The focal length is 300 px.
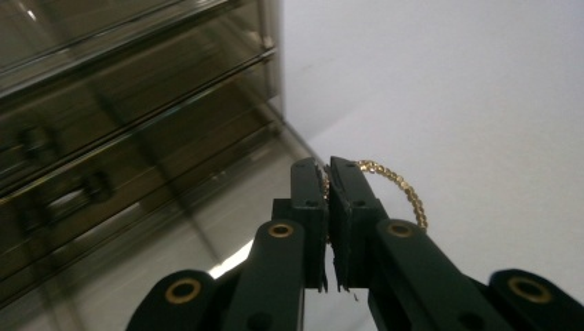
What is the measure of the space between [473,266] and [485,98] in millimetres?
131

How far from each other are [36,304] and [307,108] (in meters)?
0.193

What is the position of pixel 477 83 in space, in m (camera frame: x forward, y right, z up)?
(0.232, 0.147, 0.064)

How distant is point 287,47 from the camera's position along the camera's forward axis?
24.9cm

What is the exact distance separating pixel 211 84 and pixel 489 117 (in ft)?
0.646

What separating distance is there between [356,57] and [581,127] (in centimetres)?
16.9

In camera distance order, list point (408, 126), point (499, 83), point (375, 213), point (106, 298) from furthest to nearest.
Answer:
point (499, 83) > point (408, 126) > point (106, 298) > point (375, 213)

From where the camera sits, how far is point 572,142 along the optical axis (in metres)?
0.205

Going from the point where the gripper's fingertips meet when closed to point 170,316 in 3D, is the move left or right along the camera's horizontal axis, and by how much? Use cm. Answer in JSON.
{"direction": "left", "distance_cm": 3.1}

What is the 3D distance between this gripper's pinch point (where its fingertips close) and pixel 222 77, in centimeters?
7.3

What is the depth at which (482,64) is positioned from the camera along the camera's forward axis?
24.3 cm

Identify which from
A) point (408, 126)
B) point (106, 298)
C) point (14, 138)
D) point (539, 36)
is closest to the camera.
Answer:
point (14, 138)

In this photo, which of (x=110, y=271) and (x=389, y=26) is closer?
(x=110, y=271)

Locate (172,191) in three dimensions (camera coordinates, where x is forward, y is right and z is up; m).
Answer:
(0.178, -0.070, -0.016)

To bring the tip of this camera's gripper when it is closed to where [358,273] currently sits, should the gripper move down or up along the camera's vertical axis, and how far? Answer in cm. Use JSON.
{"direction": "down", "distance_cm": 2.2}

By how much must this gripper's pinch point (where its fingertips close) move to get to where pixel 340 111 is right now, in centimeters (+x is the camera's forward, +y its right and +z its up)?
(10.4, 2.6, 4.6)

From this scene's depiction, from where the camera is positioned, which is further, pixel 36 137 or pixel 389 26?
pixel 389 26

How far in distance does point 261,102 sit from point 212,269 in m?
0.099

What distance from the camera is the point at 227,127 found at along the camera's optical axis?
0.175m

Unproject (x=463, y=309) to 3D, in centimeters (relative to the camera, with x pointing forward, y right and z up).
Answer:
(4.7, 2.8, -2.3)

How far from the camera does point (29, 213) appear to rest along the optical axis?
0.394 ft

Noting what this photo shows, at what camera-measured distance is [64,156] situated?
11.6cm

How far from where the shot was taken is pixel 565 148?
7.98 inches

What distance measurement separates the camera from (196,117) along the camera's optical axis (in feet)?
0.498

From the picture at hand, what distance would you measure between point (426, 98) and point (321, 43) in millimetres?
97

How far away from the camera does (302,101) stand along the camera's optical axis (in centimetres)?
22.1

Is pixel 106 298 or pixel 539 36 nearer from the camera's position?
pixel 106 298
